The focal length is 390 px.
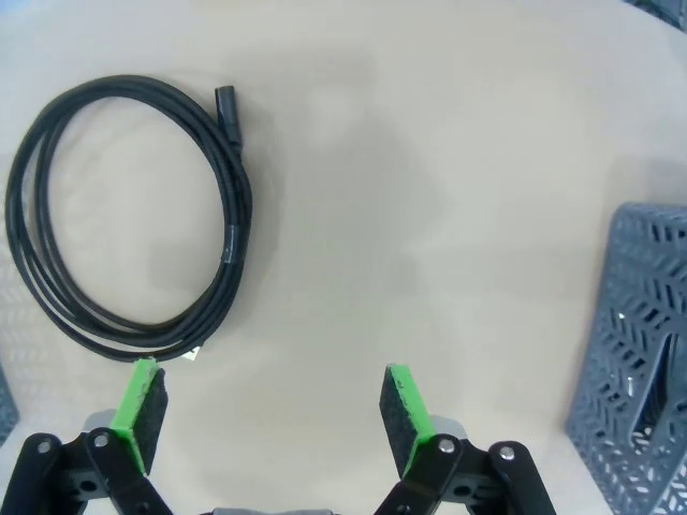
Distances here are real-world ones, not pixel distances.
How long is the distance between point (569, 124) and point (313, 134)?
0.157 m

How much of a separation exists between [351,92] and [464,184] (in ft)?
0.266

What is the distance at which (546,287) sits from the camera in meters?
0.233

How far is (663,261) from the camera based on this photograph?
0.170 meters

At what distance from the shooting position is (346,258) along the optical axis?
222mm

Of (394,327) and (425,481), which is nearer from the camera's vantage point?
(425,481)

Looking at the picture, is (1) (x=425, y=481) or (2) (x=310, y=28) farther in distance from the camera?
(2) (x=310, y=28)

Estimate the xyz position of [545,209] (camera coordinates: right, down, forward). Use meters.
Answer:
(0.125, -0.036, 0.218)

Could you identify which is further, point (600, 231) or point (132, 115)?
point (600, 231)

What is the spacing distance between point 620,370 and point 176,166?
0.306 m

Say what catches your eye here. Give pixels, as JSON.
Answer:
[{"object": "coiled black cable", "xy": [130, 215]}]

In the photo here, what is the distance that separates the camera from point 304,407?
24.8 centimetres

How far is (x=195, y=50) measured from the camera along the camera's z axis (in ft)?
0.605

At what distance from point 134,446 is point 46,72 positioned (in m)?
0.239

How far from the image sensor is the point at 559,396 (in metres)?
0.260

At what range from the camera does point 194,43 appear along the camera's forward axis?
18.3 cm

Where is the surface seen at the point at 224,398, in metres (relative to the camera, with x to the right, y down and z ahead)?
(-0.080, 0.088, 0.245)

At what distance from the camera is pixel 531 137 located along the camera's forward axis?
20.5 centimetres
